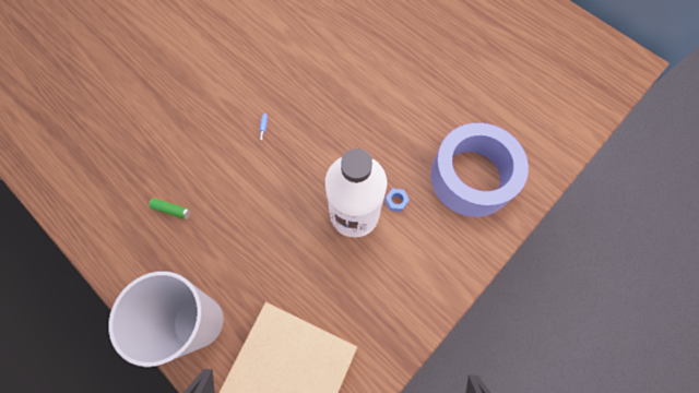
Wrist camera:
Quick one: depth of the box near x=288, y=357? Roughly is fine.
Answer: ~45 cm.
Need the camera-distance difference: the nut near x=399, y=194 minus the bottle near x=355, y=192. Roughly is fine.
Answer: ~13 cm.
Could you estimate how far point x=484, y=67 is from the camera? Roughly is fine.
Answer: ~60 cm.
